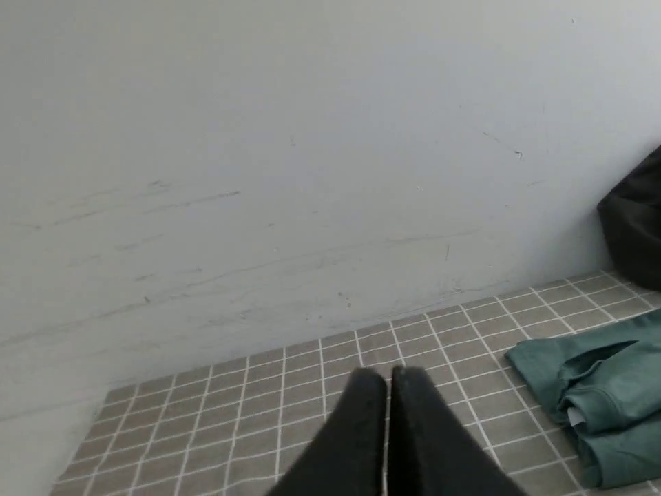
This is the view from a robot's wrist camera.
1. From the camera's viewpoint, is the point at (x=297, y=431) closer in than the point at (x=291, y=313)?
yes
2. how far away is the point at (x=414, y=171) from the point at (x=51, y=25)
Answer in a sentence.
It comes to 43.0 cm.
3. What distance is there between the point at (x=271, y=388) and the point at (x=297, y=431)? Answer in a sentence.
That's roughly 11.1 cm.
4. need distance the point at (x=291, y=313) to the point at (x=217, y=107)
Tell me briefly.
Straight line: 28.2 cm.
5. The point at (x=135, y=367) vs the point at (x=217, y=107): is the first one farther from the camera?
yes
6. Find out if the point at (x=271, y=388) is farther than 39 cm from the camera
yes
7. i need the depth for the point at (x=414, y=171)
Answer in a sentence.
The depth is 76.6 cm.
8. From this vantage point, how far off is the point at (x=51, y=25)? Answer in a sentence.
The point at (x=51, y=25) sits about 69.0 cm away.
